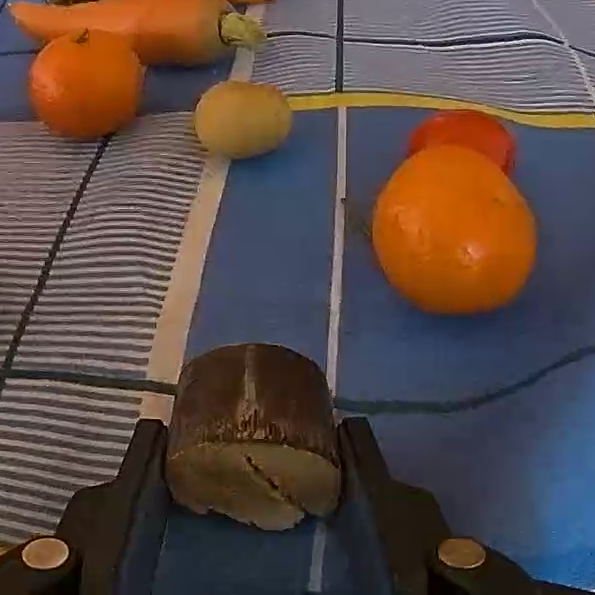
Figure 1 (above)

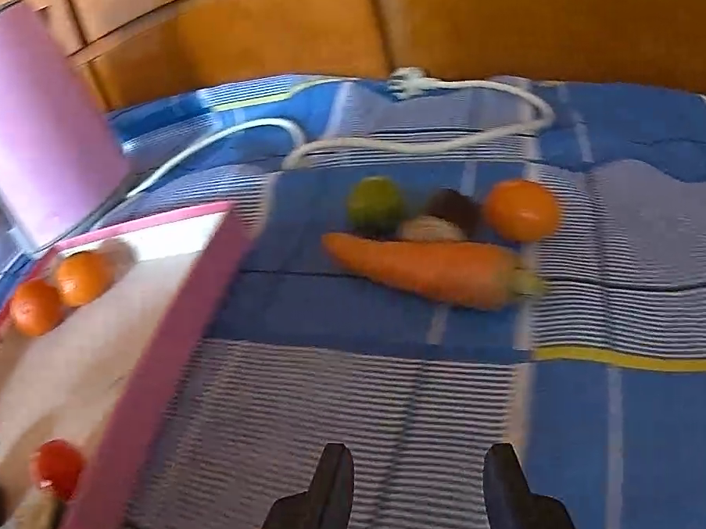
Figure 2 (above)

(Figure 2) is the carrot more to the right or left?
Right.
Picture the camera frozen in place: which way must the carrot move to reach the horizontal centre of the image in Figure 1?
Right.
